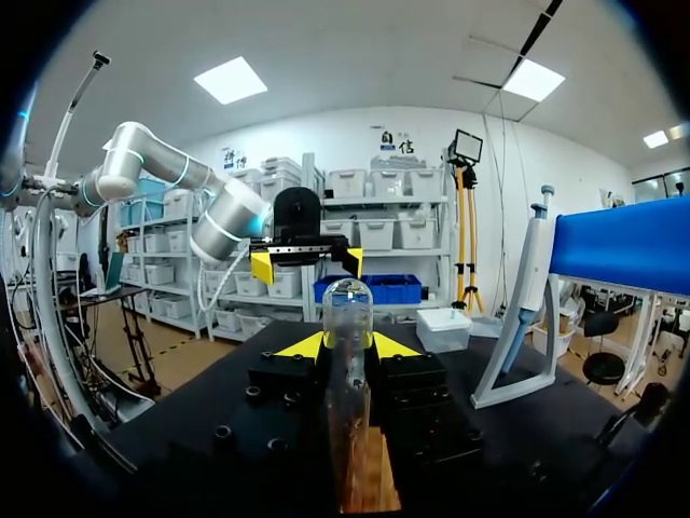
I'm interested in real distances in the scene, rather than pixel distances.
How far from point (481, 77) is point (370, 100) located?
1.284 metres

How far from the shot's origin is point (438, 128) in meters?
2.195

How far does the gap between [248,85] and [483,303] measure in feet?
11.123

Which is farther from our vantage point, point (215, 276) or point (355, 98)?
point (355, 98)

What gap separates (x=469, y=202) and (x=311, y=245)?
1897 mm

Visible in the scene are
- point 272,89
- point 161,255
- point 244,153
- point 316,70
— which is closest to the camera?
point 316,70

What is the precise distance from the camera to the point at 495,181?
2.124 metres

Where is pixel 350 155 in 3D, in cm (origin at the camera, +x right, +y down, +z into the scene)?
(1.3, -104.4, 232.0)

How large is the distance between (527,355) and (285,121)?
3021mm

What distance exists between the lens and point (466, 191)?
2.019m

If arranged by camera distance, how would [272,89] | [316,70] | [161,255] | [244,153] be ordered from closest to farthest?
[316,70], [272,89], [161,255], [244,153]

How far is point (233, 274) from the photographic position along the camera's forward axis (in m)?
2.019

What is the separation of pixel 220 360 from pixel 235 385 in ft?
0.365

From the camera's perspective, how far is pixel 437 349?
1.438 ft

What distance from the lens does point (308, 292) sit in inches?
72.96

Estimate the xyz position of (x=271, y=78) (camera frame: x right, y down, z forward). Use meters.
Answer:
(-0.776, -1.716, 1.660)

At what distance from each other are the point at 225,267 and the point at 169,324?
1.213 m

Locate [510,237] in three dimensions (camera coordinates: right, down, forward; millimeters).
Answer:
(1833, -162, 2121)

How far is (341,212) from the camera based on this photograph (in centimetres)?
226.0

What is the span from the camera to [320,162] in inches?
92.97

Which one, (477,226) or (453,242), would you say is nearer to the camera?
(453,242)

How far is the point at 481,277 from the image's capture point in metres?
2.169
